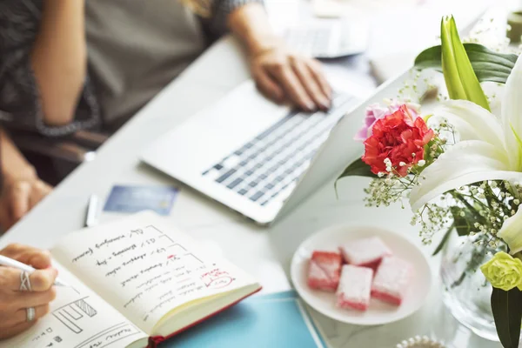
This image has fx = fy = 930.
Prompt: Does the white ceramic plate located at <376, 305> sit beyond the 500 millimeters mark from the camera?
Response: Yes.

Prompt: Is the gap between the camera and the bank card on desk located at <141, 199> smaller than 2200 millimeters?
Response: Yes.

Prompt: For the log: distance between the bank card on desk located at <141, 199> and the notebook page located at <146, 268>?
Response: 154 millimeters.

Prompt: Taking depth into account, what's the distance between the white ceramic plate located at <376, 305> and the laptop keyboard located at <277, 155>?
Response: 263 millimeters.

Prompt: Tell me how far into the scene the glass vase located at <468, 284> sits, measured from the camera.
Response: 877 millimeters.

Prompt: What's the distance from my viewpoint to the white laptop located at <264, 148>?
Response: 1118 millimeters.

